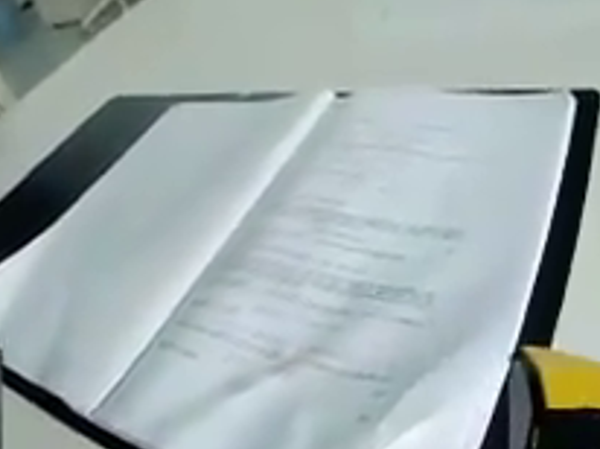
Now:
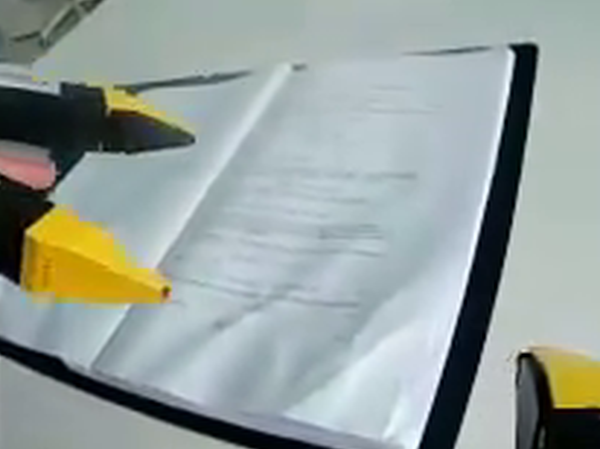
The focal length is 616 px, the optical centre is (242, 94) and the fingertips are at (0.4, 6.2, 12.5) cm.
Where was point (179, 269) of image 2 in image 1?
[195, 316]
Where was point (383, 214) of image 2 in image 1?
[422, 275]
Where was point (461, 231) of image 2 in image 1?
[507, 305]
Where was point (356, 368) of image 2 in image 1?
out of view
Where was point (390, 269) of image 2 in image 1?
[425, 342]
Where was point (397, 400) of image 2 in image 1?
out of view
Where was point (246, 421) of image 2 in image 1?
out of view
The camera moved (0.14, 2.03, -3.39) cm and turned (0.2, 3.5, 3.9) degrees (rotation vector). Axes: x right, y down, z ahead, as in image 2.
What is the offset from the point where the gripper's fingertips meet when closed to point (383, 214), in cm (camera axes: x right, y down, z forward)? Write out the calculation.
Same point in image 1: (422, 275)
Lens distortion: too large to triangulate
Depth ~ 33.2 cm
Right of the camera ~ 7.8 cm
Down from the camera ~ 6.6 cm
Offset = (right, down, depth) - fingertips = (7.8, 6.6, 33.2) - (0.4, 6.2, 12.5) = (7.4, 0.4, 20.7) cm
Between the fingers? no
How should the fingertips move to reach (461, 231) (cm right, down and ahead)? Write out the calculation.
Same point in image 1: (507, 305)
Lens distortion: too large to triangulate
Depth ~ 29.4 cm
Right of the camera ~ 11.1 cm
Down from the camera ~ 7.0 cm
Offset = (right, down, depth) - fingertips = (11.1, 7.0, 29.4) - (0.4, 6.2, 12.5) = (10.7, 0.8, 16.9) cm
Between the fingers? no
